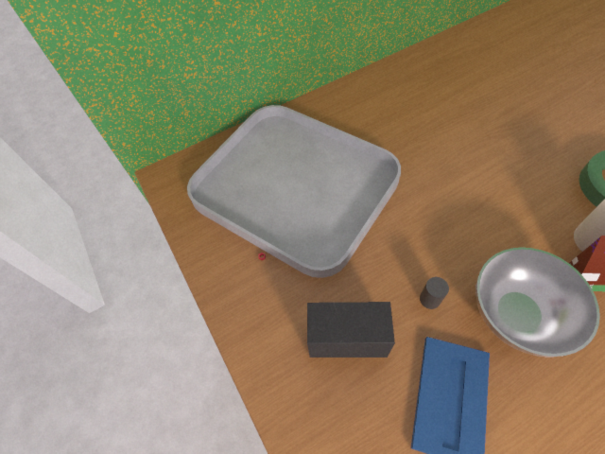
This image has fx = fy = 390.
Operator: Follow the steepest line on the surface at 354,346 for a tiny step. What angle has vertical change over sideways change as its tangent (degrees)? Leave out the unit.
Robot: 88
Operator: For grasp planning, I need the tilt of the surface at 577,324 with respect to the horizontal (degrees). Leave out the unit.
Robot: 61
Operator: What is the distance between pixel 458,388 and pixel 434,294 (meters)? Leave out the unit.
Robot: 0.112
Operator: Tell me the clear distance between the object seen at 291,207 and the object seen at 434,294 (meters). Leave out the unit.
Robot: 0.108
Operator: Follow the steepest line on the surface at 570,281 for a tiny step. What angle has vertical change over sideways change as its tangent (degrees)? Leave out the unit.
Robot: 72
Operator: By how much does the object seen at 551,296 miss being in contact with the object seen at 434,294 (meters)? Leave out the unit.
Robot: 0.032
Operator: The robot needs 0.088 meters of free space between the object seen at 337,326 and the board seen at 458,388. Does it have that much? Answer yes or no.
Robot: No.
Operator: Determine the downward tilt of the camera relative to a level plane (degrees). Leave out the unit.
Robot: 59
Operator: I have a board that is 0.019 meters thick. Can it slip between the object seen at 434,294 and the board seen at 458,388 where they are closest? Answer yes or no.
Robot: Yes.
